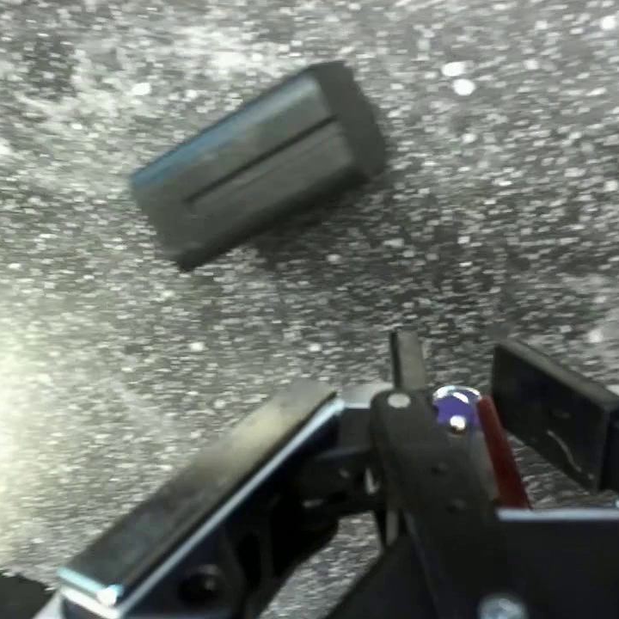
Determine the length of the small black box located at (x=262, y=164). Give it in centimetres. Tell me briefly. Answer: That's around 9.3 centimetres.
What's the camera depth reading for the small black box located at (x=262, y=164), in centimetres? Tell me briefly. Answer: Its depth is about 21.5 centimetres.
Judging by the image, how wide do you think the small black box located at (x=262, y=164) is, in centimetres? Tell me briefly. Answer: My estimate is 4.0 centimetres.
